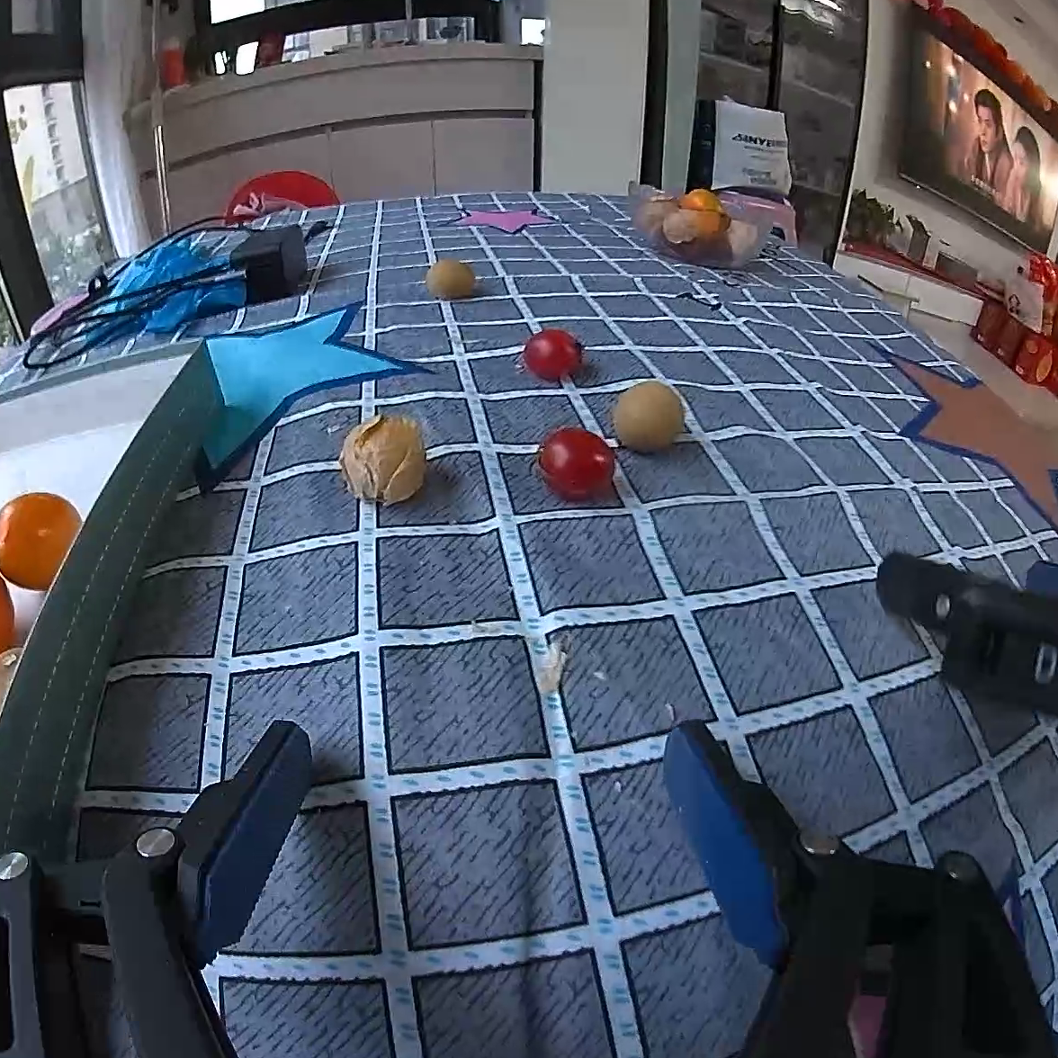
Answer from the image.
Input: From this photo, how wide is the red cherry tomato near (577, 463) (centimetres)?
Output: 2.4 centimetres
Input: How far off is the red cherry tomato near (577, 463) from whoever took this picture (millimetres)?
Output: 166 millimetres
